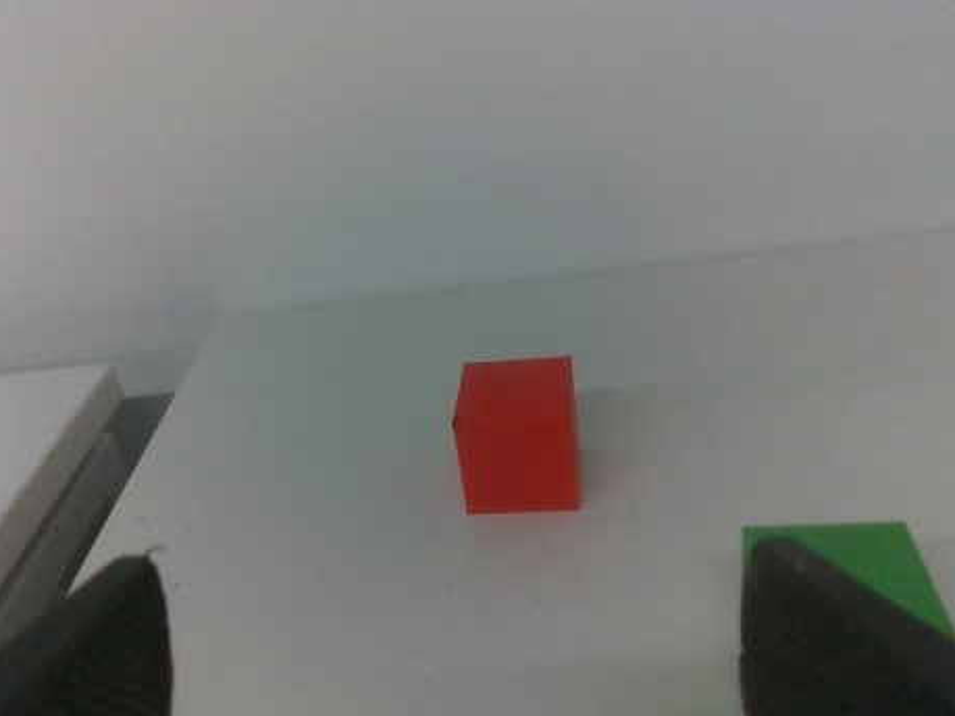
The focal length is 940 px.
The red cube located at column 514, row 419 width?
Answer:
4.9 centimetres
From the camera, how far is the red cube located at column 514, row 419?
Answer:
38.7 centimetres
